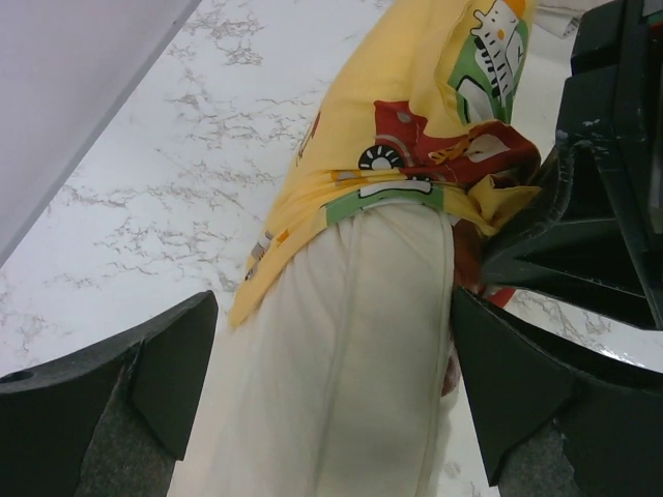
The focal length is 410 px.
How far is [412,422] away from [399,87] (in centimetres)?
12.6

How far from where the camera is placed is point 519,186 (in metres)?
0.150

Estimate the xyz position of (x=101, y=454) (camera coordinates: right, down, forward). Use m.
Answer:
(-0.048, 0.042, 0.082)

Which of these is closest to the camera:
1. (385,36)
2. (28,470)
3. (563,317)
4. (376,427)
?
(28,470)

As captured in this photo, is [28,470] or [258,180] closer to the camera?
[28,470]

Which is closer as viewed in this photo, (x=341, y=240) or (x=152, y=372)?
(x=152, y=372)

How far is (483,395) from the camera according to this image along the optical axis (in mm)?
120

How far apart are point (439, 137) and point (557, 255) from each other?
2.51 inches

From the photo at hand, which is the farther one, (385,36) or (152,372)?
(385,36)

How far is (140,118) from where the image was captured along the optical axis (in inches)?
19.46

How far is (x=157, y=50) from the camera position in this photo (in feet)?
1.697

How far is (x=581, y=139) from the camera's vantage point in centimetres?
8.9

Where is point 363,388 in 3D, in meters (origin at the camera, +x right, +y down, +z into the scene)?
(0.009, 0.049, 0.143)

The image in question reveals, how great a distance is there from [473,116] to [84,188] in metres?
0.488

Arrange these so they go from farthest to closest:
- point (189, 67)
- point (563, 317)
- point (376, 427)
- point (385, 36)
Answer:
point (189, 67), point (563, 317), point (385, 36), point (376, 427)

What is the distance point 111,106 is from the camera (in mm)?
515

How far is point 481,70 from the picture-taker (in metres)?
0.160

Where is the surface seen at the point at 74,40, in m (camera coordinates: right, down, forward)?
(-0.297, -0.236, 0.453)

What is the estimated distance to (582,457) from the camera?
0.072 meters

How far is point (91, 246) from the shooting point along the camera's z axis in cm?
46.6

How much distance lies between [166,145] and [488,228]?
16.65 inches

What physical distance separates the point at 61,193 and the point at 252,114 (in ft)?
0.862

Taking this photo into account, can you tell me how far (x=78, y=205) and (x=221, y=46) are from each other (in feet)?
0.849
